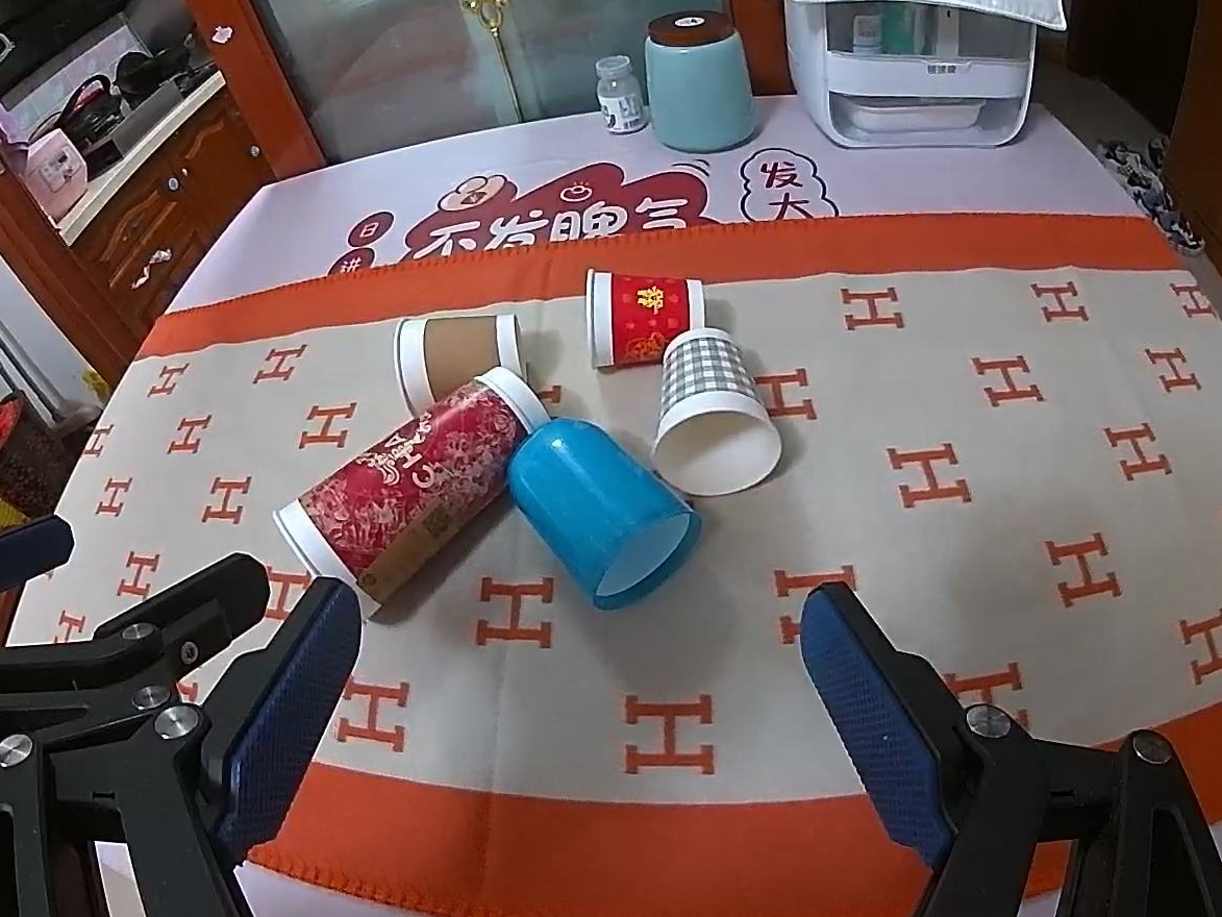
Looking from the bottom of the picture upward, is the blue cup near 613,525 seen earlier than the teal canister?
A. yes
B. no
A
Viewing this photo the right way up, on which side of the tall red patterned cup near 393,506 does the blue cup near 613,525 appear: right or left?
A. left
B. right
B
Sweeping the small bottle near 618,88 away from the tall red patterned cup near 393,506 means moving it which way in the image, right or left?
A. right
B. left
A
